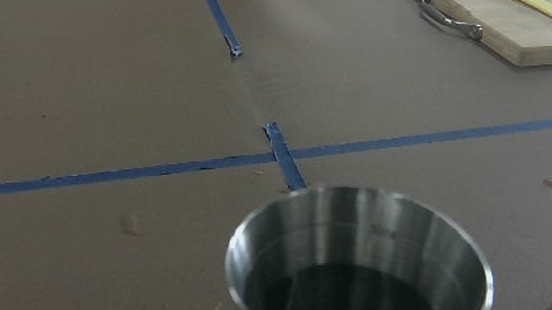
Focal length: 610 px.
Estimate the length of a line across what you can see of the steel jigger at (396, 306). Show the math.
True span ≈ 6.4 cm
Edges: (235, 306), (492, 306)
Span in pixels = 492 − 235 = 257 px
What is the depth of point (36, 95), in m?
0.436
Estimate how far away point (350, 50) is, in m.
0.512
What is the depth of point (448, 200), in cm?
32.6
